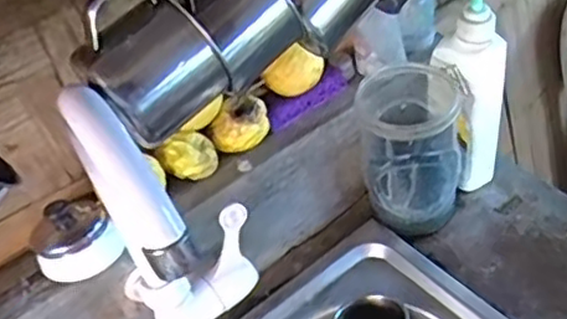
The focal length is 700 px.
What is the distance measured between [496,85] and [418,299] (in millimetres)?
222

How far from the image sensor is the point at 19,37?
1.946 feet

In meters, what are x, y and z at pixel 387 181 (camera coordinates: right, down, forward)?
(0.101, 0.021, 0.672)

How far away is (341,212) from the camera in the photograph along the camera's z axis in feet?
2.464

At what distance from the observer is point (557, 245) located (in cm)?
66.7

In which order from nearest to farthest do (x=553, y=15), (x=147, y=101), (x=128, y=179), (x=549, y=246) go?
(x=128, y=179)
(x=147, y=101)
(x=549, y=246)
(x=553, y=15)

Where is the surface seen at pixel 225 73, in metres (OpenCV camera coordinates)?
(-0.031, -0.048, 0.418)

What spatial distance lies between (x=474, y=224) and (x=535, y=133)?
12.68 inches

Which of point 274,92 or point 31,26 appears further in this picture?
point 274,92

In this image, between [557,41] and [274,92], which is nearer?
[274,92]

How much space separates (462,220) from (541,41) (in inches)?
13.87

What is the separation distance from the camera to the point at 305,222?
0.723m

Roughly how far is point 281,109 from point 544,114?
467 mm

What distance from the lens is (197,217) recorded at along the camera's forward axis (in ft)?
2.135

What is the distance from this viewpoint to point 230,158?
0.672 m

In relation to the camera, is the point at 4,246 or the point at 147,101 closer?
the point at 147,101

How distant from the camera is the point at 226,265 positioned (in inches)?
23.53

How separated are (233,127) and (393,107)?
17.0 centimetres

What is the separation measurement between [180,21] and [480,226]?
425 millimetres

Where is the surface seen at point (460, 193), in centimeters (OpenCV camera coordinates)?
(19.4, 3.6, 74.7)

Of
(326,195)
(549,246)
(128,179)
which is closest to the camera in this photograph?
(128,179)

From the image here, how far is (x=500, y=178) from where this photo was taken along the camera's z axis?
0.747m

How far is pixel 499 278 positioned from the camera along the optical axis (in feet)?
2.148
